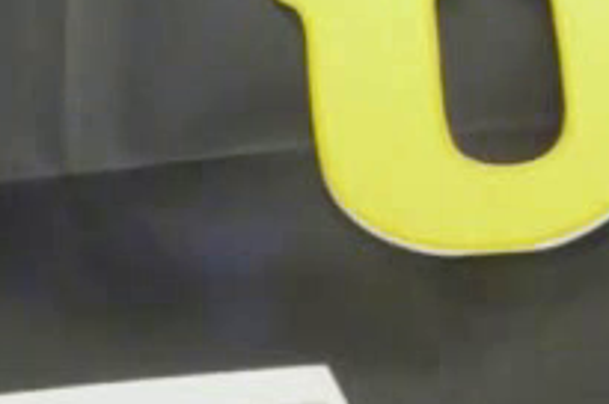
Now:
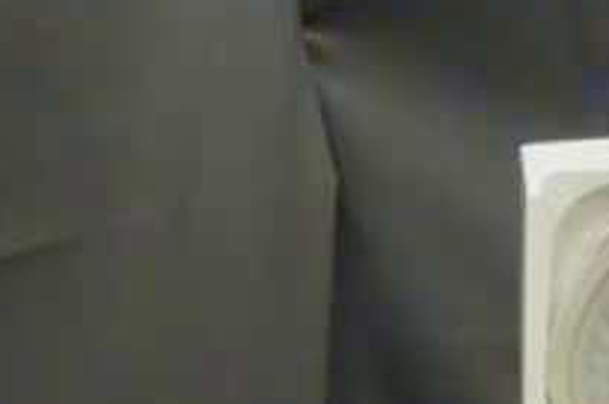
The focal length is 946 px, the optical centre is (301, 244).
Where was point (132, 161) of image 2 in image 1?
out of view
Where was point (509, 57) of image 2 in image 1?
[32, 256]
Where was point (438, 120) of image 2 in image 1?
out of view
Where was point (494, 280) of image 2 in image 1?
out of view
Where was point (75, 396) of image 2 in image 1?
out of view
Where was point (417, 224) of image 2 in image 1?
out of view
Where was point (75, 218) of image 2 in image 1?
out of view
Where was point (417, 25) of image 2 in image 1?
out of view
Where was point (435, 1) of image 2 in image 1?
out of view
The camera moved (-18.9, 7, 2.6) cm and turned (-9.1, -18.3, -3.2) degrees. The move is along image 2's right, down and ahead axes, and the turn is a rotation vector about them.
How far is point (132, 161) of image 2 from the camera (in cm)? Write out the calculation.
Match in image 1: out of view, so can't triangulate
Estimated depth ≈ 85.4 cm
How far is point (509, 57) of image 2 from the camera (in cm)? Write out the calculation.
Match in image 1: (32, 256)
Lens distortion: too large to triangulate
Estimated depth ≈ 94.8 cm
